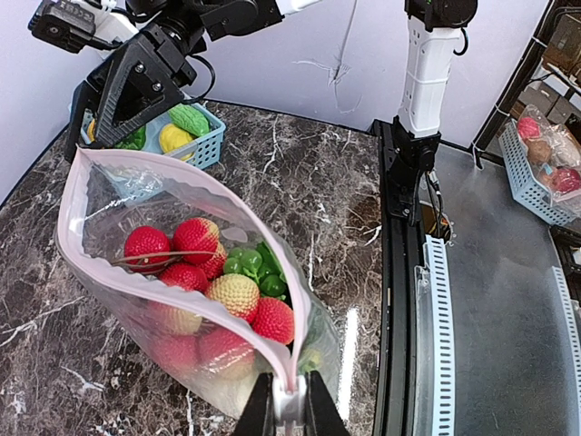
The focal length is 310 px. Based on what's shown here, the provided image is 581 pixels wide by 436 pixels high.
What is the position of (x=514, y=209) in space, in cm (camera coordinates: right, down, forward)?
(56.2, -2.4, 61.2)

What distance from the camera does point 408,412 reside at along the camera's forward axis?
33.5 centimetres

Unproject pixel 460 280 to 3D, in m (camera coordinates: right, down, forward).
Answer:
(0.309, 0.106, 0.473)

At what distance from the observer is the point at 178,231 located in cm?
23.3

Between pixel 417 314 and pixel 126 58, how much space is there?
0.473 m

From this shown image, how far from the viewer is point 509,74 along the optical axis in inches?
21.28

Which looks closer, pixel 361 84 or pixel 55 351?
pixel 55 351

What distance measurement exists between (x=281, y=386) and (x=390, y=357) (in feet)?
1.208

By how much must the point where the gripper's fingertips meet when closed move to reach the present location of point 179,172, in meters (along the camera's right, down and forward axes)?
(-0.071, -0.085, 0.104)

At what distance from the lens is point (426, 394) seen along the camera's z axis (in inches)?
13.81

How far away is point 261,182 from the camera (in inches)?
21.53

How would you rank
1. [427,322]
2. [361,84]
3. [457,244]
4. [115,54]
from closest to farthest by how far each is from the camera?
[115,54] → [427,322] → [457,244] → [361,84]

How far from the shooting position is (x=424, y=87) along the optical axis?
15.21 inches

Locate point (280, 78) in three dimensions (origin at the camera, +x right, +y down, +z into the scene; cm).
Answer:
(-0.7, -33.8, 69.8)

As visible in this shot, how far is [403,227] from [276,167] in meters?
0.258

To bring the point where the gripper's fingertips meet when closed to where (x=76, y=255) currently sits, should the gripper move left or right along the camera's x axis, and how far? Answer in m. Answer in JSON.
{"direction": "left", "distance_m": 0.109}

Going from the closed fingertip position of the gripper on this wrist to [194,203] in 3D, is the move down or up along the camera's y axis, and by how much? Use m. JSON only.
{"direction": "up", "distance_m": 0.065}

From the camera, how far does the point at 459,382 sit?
36.3 cm

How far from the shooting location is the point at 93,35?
0.612ft

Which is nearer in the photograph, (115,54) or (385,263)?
(115,54)

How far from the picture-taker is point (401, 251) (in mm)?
495

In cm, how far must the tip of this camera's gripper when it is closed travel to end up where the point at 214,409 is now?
29.4

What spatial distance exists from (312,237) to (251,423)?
0.431 meters

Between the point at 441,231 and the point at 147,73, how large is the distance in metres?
0.537

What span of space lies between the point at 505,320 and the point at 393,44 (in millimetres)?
597

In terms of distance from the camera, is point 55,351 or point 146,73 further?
point 55,351

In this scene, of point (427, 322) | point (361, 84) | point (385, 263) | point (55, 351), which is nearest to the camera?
point (55, 351)
